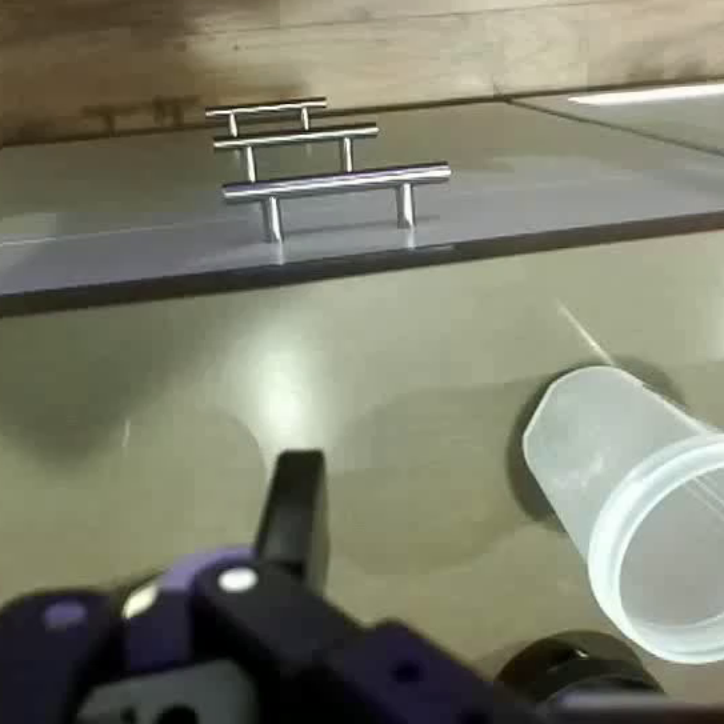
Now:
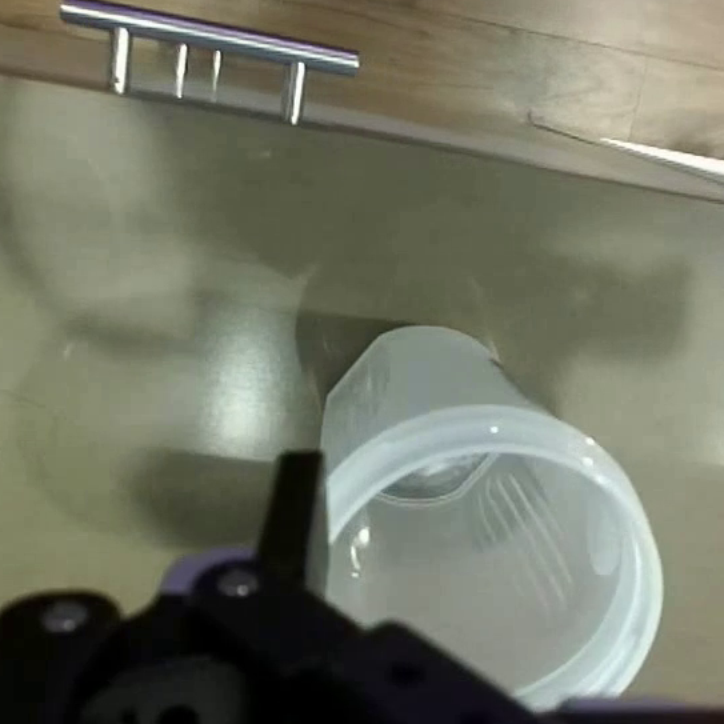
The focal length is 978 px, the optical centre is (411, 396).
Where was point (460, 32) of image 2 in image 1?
[415, 30]
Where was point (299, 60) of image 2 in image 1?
[405, 182]
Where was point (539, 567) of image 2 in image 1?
[716, 520]
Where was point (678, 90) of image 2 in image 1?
[619, 26]
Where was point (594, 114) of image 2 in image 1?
[551, 69]
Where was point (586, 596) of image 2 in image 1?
out of view
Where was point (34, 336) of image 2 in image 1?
hidden
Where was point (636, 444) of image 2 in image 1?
out of view
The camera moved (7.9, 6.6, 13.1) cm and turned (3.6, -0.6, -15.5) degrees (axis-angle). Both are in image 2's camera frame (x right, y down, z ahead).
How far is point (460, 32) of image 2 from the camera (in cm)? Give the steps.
Same point in image 1: (415, 30)
Lens distortion: small
With the camera's turn undone = (415, 30) rotated by (-3.6, 0.6, 15.5) degrees = (512, 113)
Disparity in y = 113 - 32 = 81 px
Pixels from centre = 113 - 396 = -283 px
Depth = (focal length × move down - pixels from centre × move ahead) / disparity = (978 × 6.6 - (-283) × 13.1) / 81 = (6454.8 - (-3707.3)) / 81 = 10162.1 / 81 = 125.5 cm
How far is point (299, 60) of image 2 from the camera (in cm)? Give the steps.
Same point in image 1: (405, 182)
Lens distortion: small
With the camera's turn undone = (405, 182) rotated by (-3.6, 0.6, 15.5) degrees = (464, 252)
Disparity in y = 252 - 60 = 192 px
Pixels from centre = 252 - 396 = -144 px
Depth = (focal length × move down - pixels from centre × move ahead) / disparity = (978 × 6.6 - (-144) × 13.1) / 192 = (6454.8 - (-1886.4)) / 192 = 8341.2 / 192 = 43.4 cm
